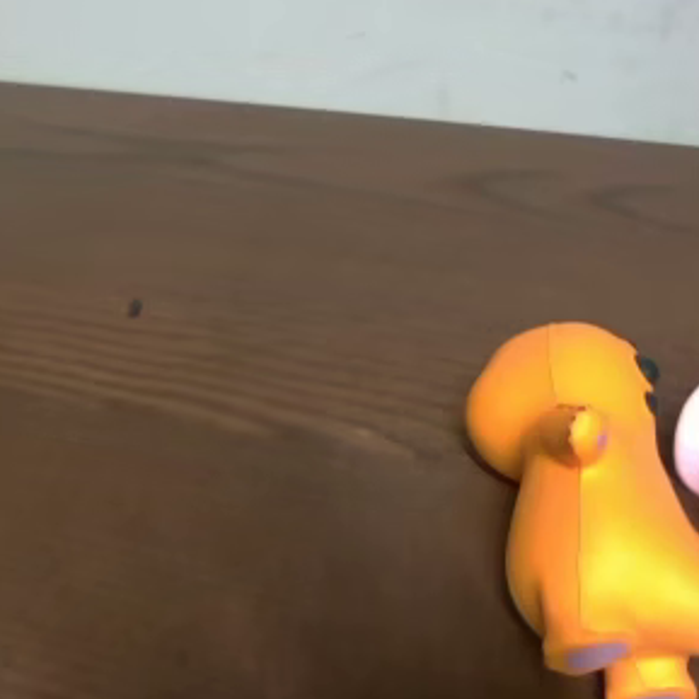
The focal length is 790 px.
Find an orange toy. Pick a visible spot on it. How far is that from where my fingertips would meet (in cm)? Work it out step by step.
Where the fingertips would meet: pixel (325, 608), depth ≈ 9.5 cm
Orange toy: pixel (620, 579), depth ≈ 22.3 cm
Ahead = object depth - fingertip depth = 22.3 - 9.5 = 12.8 cm
Right of the fingertips ≈ 8.3 cm
Down from the fingertips ≈ 3.7 cm
Distance = sqrt(ahead^2 + right^2 + down^2) = sqrt(12.8^2 + 8.3^2 + 3.7^2) = 15.7 cm
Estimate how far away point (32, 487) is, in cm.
31.0
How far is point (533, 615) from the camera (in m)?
0.237
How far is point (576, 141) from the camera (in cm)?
57.7
